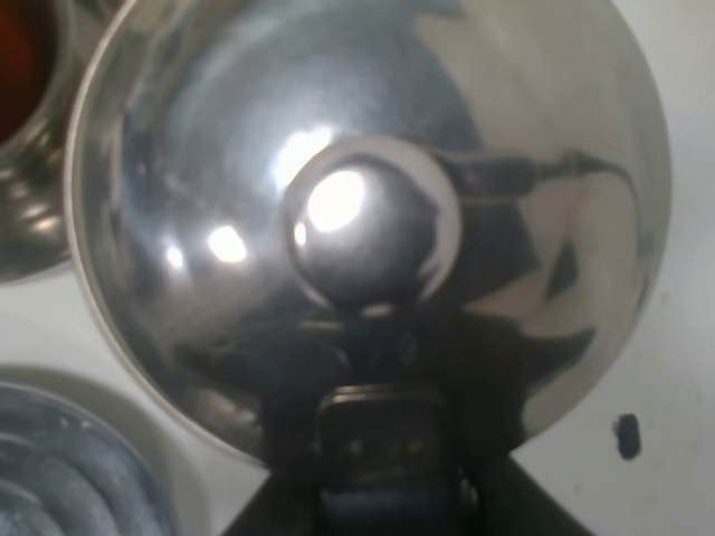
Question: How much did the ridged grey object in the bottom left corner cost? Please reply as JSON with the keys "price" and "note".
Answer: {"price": null, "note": "The photo can't show what it cost."}

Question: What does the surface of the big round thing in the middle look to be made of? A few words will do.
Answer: Shiny, polished metal

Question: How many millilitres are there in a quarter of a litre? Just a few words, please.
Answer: 250 millilitres

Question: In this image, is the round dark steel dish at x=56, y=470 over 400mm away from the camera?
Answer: no

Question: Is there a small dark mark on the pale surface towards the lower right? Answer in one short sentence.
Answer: Yes, there is a small dark mark there.

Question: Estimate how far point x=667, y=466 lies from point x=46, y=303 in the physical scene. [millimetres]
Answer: 171mm

